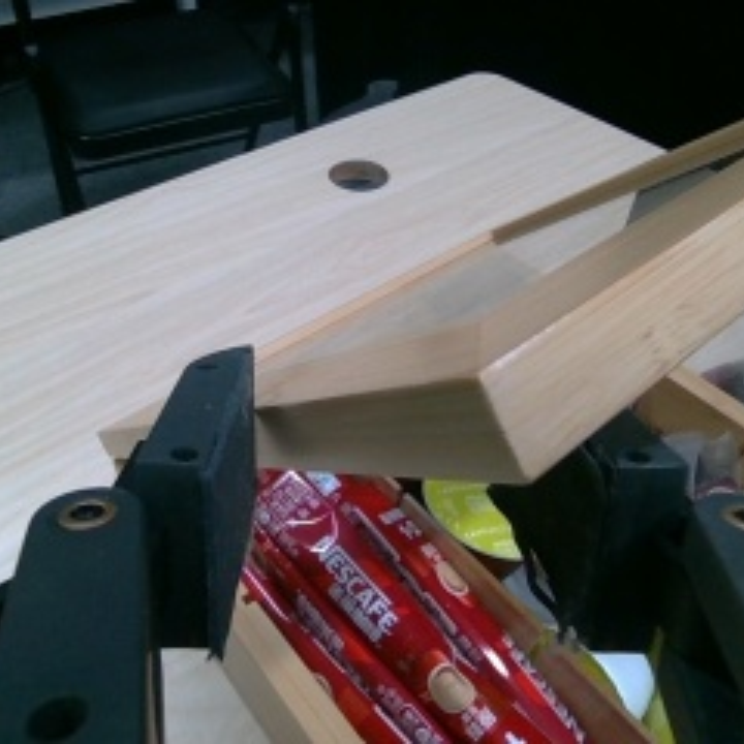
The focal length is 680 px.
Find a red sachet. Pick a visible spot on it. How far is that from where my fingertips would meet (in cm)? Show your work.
Where the fingertips would meet: at (383, 417), depth ≈ 11.4 cm
Red sachet: at (317, 537), depth ≈ 23.4 cm
Ahead = object depth − fingertip depth = 23.4 − 11.4 = 12.0 cm
Right of the fingertips ≈ -1.2 cm
Down from the fingertips ≈ 5.0 cm
Total distance = √(ahead² + right² + down²) = √(12.0² + (-1.2)² + 5.0²) = 13.1 cm
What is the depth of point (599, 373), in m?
0.074
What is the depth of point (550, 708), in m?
0.210
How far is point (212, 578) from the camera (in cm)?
7.5
